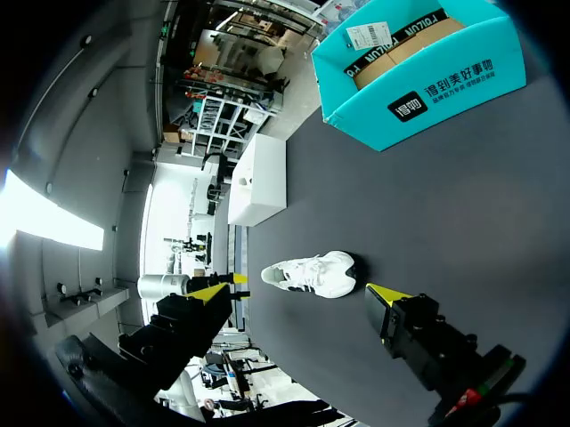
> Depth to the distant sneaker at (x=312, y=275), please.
39.2 cm
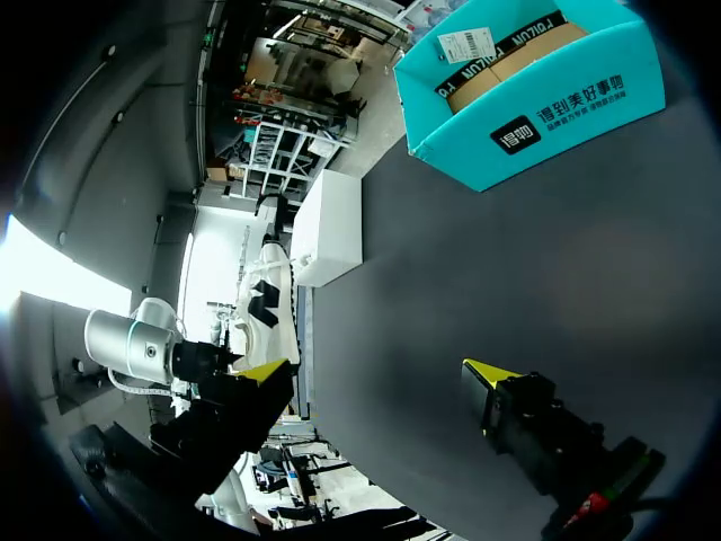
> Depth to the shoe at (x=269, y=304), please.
39.4 cm
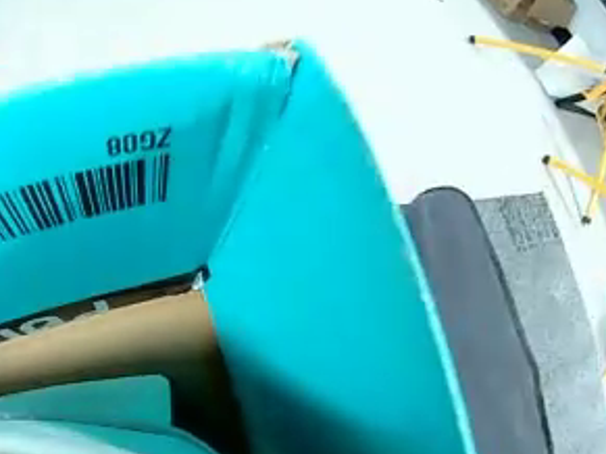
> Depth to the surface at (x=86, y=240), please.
10.7 cm
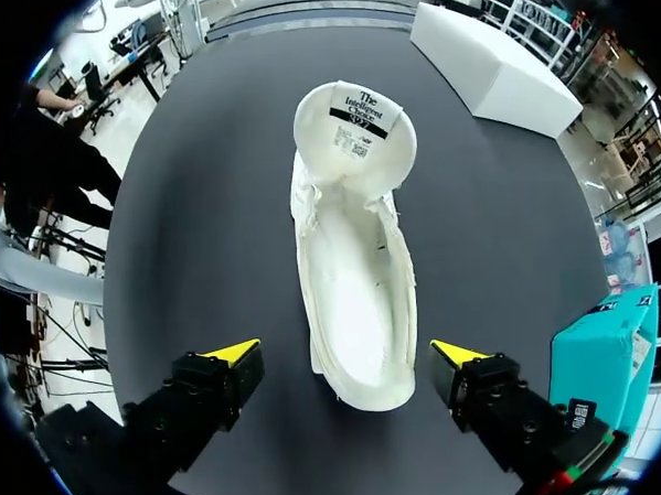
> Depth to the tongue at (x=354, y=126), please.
11.5 cm
